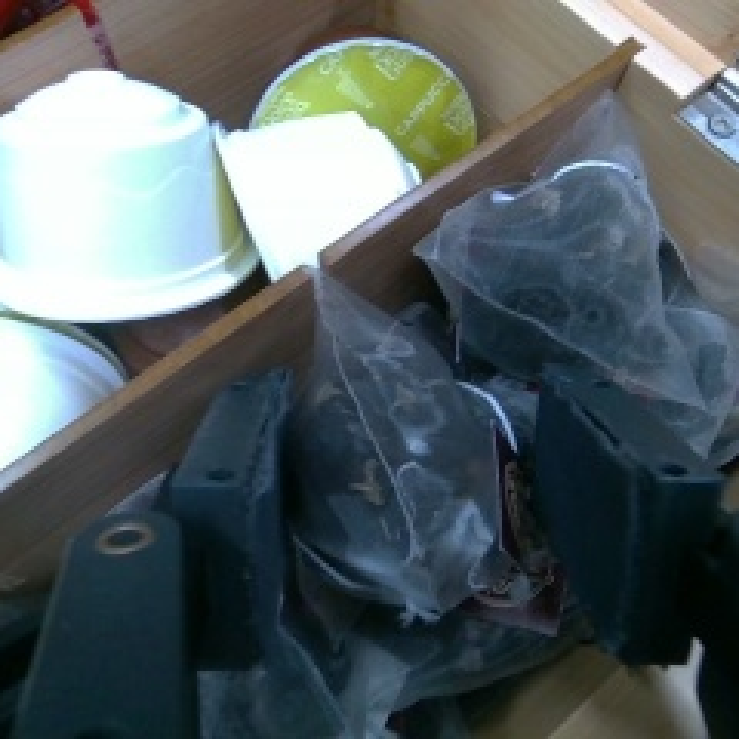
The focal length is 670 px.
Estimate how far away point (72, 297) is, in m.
0.11
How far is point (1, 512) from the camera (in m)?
0.09
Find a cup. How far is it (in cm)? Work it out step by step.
Location: (124, 247)
Endpoints: (120, 72), (120, 318)
Size in pixels = 318 - 72 = 246 px
Real size ≈ 4.4 cm
Distance from the camera = focal length × real size / size in pixels = 670 × 4.4 / 246 = 12.0 cm
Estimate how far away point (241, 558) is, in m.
0.07
